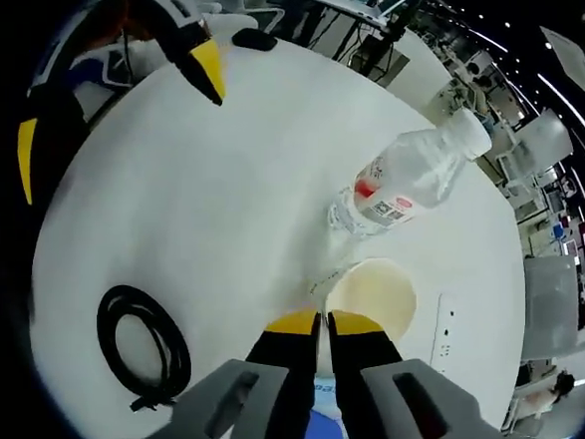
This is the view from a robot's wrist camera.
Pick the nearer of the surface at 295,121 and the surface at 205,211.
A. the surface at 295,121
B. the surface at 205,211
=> B
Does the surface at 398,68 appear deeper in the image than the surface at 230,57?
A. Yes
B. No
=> A
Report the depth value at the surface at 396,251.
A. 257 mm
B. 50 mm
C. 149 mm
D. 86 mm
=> A
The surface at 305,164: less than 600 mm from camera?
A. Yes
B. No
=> A
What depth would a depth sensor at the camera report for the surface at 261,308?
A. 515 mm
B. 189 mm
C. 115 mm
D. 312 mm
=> B
